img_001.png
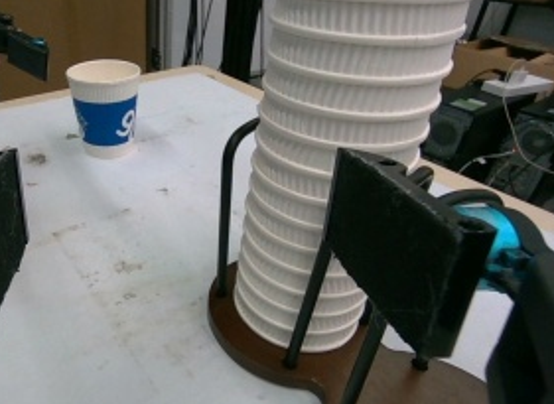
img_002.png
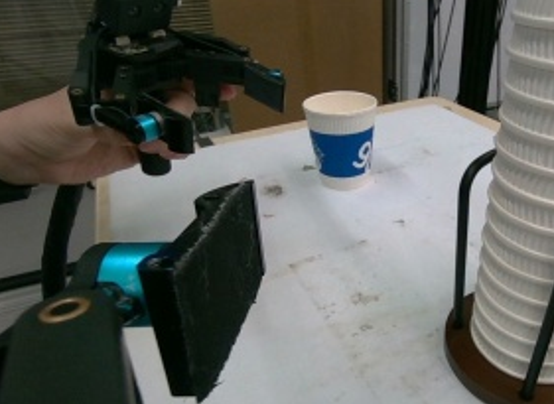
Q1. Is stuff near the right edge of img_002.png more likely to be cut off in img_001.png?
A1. no

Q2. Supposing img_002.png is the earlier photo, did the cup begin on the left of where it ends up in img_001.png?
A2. no

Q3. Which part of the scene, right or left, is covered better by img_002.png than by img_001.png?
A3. left

